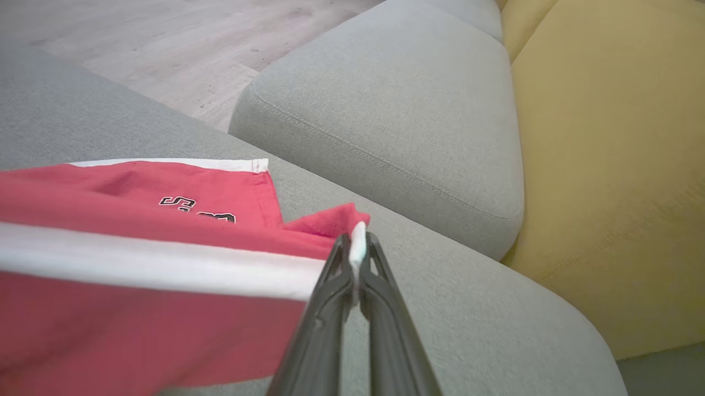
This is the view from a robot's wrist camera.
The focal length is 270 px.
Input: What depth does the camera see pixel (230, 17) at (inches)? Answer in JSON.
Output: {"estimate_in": 51}
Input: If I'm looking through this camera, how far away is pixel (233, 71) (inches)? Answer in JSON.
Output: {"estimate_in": 41}
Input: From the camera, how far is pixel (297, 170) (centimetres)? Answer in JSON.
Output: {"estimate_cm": 33}
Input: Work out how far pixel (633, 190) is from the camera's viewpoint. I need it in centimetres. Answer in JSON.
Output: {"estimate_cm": 33}
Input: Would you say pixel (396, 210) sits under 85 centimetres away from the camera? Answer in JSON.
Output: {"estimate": true}
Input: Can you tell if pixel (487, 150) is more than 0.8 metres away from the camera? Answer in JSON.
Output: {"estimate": false}
